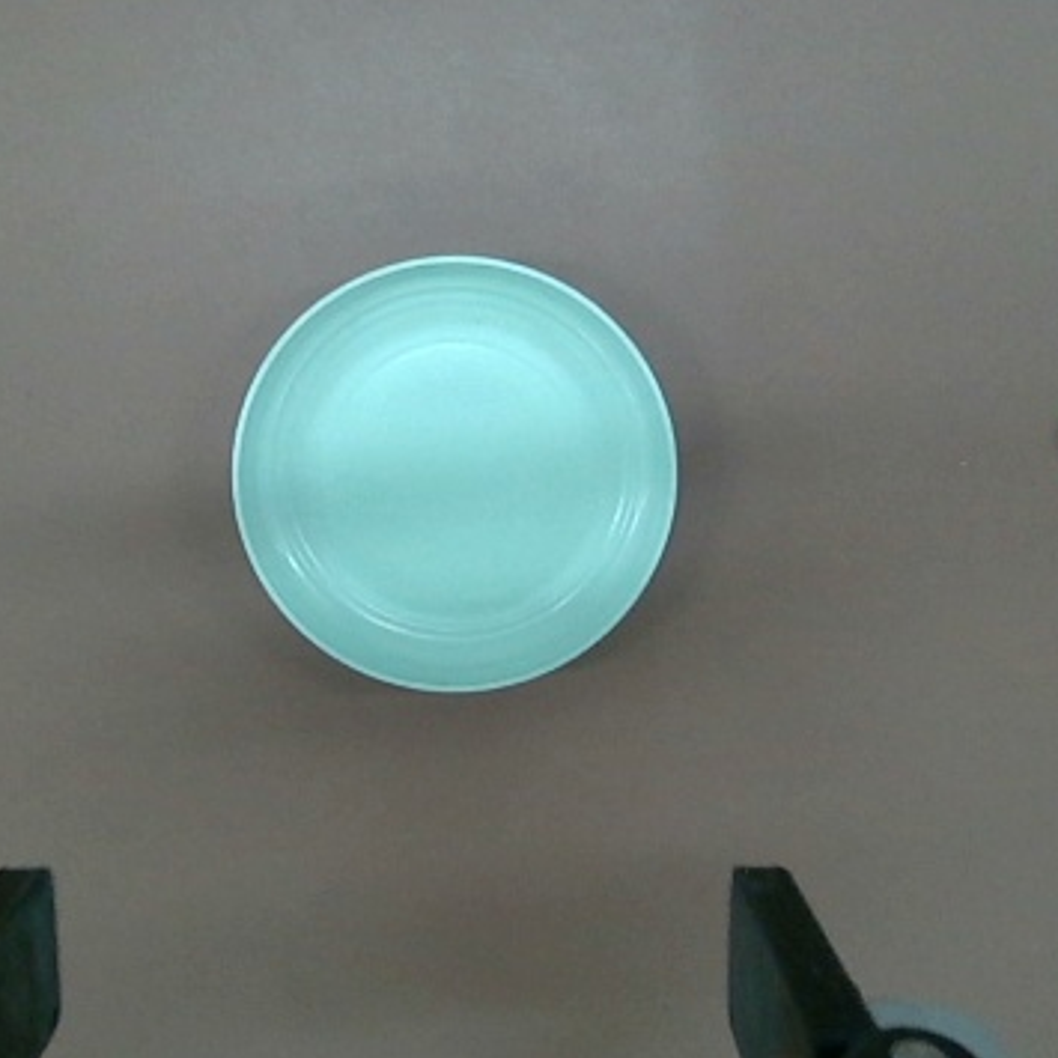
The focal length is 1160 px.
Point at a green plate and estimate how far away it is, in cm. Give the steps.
Pixel: (454, 451)
Edges: (233, 473), (675, 473)
Span in pixels = 675 − 233 = 442 px
Real span ≈ 19.8 cm
Depth = focal length × real span / span in pixels = 1160 × 19.8 / 442 = 52.0 cm
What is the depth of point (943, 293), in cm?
53.0
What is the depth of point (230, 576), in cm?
55.0
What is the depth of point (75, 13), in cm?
50.6
